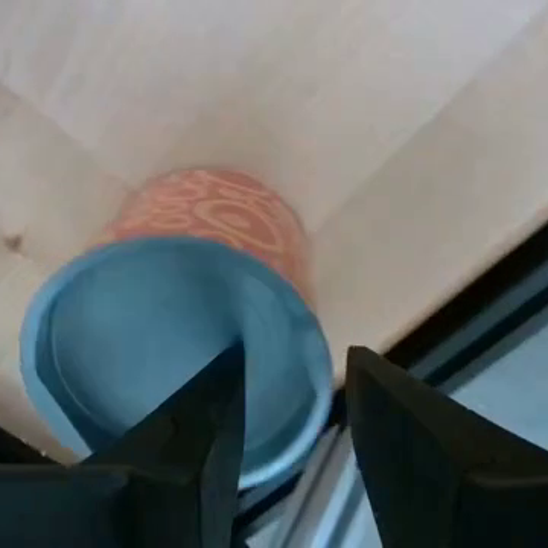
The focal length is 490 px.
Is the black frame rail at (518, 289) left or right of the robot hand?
Right, as far as I can tell.
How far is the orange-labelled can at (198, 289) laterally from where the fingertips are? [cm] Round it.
Best guess: 2 centimetres to the left.
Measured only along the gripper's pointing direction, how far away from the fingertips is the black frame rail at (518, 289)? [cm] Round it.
Estimated 5 centimetres.
